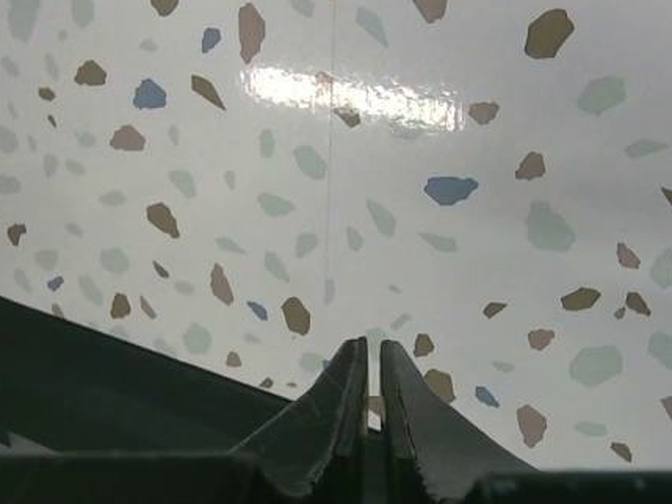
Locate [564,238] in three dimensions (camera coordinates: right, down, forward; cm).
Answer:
(7.9, -0.5, 20.8)

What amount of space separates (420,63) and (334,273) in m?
0.093

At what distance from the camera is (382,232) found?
0.791ft

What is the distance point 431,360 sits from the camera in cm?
25.5

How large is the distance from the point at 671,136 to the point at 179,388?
0.264 m

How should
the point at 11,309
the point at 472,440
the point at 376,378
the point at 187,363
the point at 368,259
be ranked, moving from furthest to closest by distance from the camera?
the point at 11,309, the point at 187,363, the point at 368,259, the point at 376,378, the point at 472,440

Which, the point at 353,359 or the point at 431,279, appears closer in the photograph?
the point at 353,359

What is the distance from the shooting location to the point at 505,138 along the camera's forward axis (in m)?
0.205

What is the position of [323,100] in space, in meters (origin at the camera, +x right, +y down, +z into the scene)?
(-0.004, -0.056, 0.231)

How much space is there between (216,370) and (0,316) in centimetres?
16.0

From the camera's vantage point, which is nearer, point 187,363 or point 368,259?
point 368,259

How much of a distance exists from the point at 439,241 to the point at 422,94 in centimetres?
5.4

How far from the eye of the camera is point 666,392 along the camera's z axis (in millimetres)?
212

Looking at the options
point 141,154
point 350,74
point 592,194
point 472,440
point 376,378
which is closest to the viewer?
point 472,440

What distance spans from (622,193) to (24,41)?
0.261 metres

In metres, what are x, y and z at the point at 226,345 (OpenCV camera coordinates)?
(-0.054, 0.046, 0.307)

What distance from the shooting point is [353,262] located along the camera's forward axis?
25.3 cm

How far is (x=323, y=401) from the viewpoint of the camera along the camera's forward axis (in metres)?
0.101

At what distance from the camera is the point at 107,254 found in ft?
1.051

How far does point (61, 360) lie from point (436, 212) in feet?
0.856

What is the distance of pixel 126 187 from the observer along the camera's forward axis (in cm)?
29.5

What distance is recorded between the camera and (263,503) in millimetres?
35

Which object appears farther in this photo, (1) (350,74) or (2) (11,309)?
(2) (11,309)
